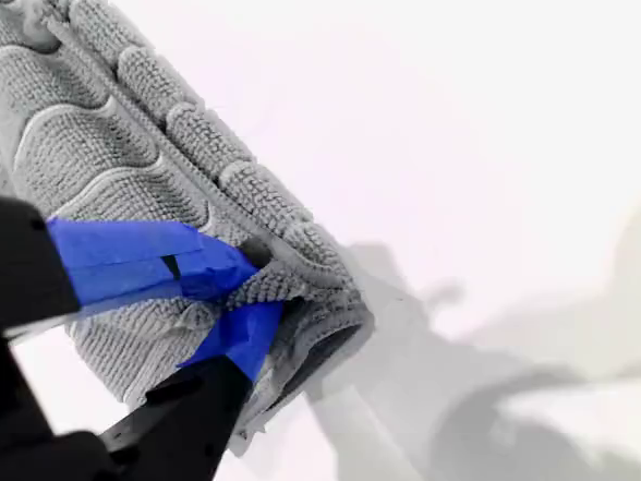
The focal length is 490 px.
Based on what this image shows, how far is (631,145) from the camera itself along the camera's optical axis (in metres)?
0.109

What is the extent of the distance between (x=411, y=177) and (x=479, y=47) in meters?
0.035

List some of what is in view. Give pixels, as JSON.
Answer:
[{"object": "towel", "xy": [107, 143]}]

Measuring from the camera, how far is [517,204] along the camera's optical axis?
12.3 cm

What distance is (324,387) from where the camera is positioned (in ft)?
0.539

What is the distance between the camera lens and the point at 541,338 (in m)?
0.129

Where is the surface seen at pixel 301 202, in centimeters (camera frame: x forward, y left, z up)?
(14.9, 0.6, 1.2)

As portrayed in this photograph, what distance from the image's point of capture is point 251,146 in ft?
0.503

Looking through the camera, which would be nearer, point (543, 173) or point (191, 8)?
point (543, 173)

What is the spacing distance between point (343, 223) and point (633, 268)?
7.3cm

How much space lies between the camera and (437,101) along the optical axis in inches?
4.91

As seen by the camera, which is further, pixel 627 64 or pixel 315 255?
pixel 315 255

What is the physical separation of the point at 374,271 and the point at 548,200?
5.0cm

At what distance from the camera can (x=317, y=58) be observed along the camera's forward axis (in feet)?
0.446

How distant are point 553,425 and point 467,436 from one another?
24 millimetres

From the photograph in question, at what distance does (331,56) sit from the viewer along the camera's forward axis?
0.440ft

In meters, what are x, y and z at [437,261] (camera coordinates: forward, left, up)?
(0.136, -0.032, -0.006)
